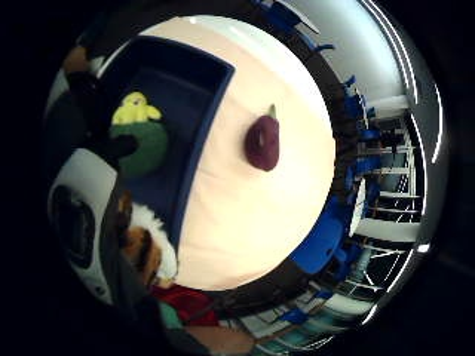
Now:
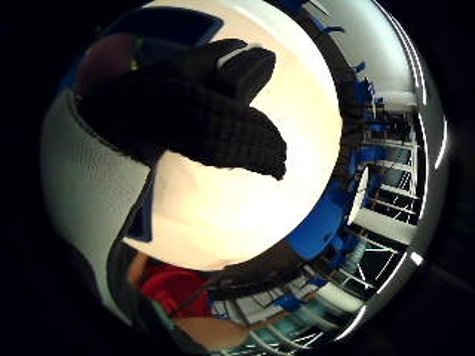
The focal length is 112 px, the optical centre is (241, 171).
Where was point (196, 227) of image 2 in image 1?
[210, 251]
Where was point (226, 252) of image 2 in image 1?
[236, 272]
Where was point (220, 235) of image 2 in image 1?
[230, 257]
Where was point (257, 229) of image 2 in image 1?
[263, 250]
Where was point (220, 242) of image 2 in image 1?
[230, 263]
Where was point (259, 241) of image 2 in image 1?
[265, 260]
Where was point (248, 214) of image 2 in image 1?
[255, 237]
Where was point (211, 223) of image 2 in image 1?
[223, 247]
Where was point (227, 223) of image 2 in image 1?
[237, 246]
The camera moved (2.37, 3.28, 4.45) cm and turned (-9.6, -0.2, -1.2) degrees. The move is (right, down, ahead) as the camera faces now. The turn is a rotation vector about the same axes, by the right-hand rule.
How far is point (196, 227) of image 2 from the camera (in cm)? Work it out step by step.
In image 1: (210, 251)
Lens distortion: too large to triangulate
Depth ~ 25.3 cm
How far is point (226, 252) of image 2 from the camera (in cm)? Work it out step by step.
In image 1: (236, 272)
Lens distortion: too large to triangulate
Depth ~ 32.0 cm
